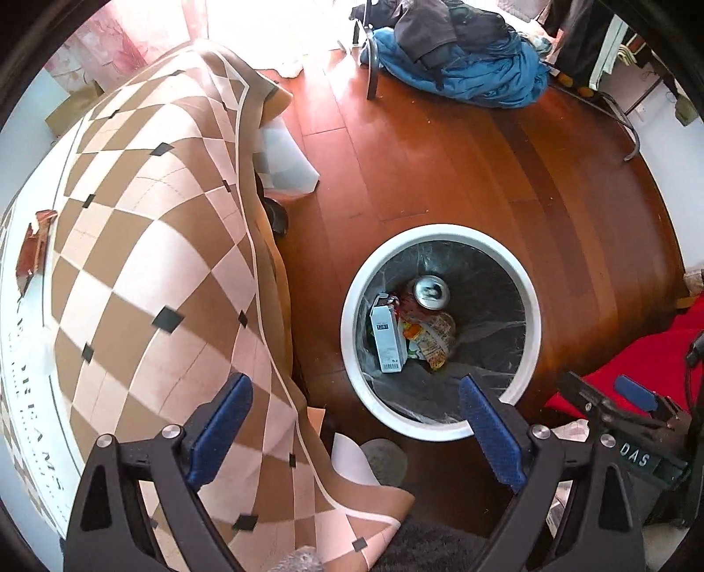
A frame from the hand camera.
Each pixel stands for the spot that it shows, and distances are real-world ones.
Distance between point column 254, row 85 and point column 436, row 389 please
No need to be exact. 53 centimetres
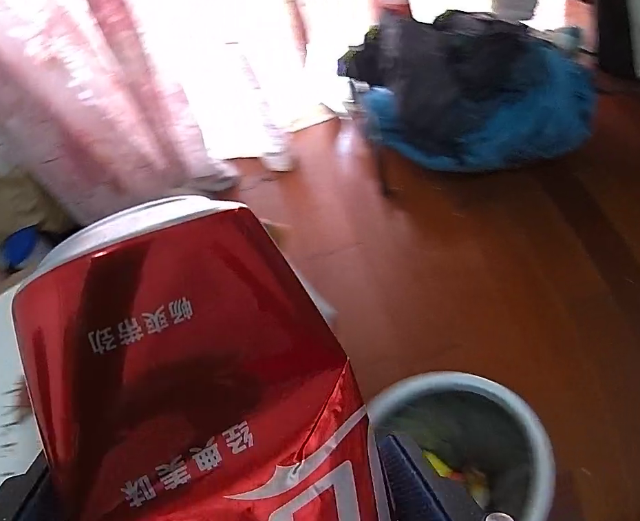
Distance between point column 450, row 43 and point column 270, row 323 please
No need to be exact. 93 centimetres
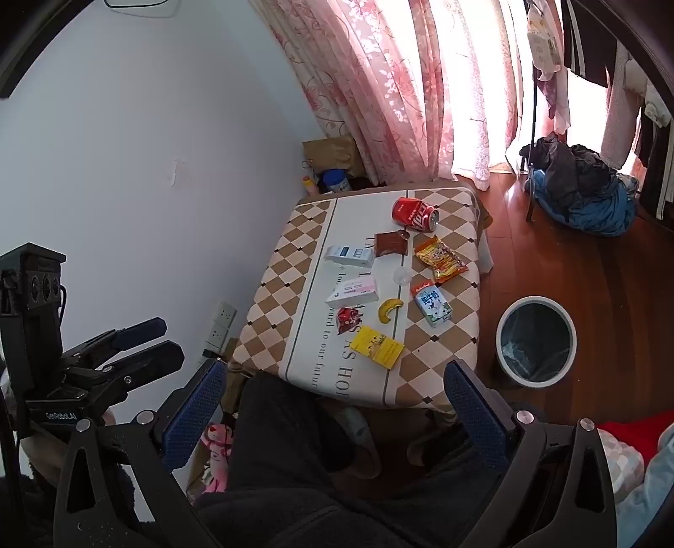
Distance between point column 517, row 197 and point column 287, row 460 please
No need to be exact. 142 centimetres
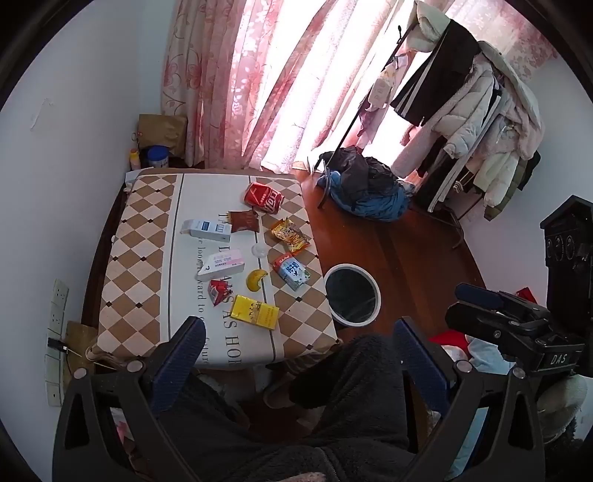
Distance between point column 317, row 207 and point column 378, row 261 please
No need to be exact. 50 centimetres
